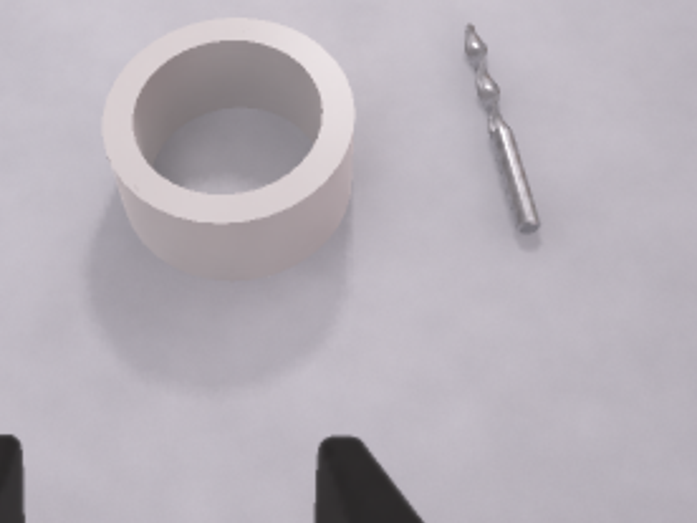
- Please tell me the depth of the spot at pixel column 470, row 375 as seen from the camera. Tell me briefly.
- About 38.7 cm.
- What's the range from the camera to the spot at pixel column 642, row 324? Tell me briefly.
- 39.9 cm or so.
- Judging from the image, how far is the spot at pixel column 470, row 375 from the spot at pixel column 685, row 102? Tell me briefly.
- About 16.1 cm.
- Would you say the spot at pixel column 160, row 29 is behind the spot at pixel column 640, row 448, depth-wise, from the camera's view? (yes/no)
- Yes
